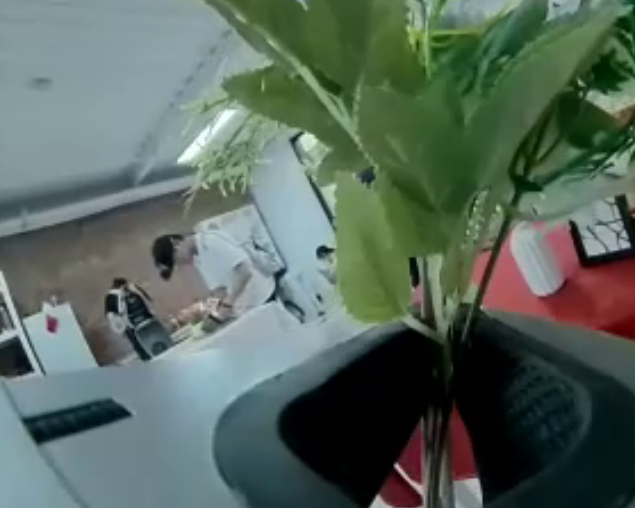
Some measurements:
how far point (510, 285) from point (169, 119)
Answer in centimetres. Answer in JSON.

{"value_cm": 412}

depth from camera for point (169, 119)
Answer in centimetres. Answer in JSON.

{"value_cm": 383}

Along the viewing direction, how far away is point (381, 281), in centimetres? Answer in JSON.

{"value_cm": 9}

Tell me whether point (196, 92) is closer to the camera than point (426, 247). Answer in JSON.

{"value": false}

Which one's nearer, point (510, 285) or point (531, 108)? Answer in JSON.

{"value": "point (531, 108)"}

